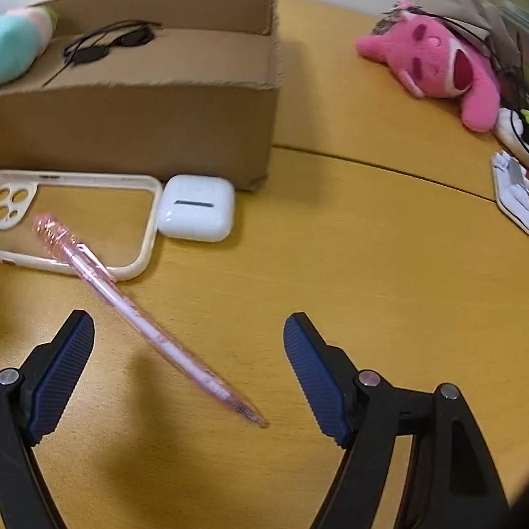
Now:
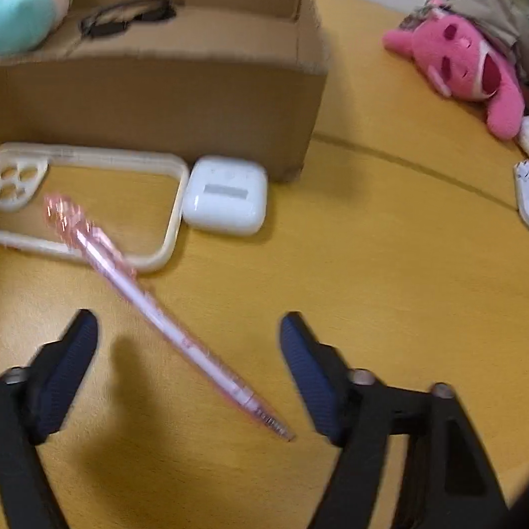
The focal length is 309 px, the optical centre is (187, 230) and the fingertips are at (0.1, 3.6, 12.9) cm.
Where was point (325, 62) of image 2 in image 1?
[278, 78]
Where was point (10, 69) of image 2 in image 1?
out of view
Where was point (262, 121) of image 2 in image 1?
[224, 138]
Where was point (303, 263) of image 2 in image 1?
[271, 265]
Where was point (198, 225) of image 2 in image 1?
[171, 235]
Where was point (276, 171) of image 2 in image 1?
[243, 182]
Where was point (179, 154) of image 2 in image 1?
[153, 173]
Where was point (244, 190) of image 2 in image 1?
[211, 203]
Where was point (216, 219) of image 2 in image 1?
[187, 229]
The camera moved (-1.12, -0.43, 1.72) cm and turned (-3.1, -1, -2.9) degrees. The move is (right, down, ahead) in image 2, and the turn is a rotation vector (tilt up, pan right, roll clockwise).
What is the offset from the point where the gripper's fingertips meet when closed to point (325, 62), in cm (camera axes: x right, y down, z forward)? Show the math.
Same point in image 1: (278, 78)
Lens distortion: too large to triangulate
Estimated depth ≈ 11.8 cm
Right of the camera ≈ 6.4 cm
Down from the camera ≈ -7.8 cm
From the fingertips = (right, down, depth) - fingertips = (6.4, -7.8, 11.8) - (0.1, 3.6, 12.9) = (6.3, -11.4, -1.1) cm
Between the fingers? no
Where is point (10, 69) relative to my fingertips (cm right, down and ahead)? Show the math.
Same point in image 1: out of view, so can't triangulate
Estimated depth ≈ 14.1 cm
Right of the camera ≈ -10.4 cm
Down from the camera ≈ -9.4 cm
From the fingertips = (right, down, depth) - fingertips = (-10.4, -9.4, 14.1) - (0.1, 3.6, 12.9) = (-10.5, -13.0, 1.2) cm
Between the fingers? no
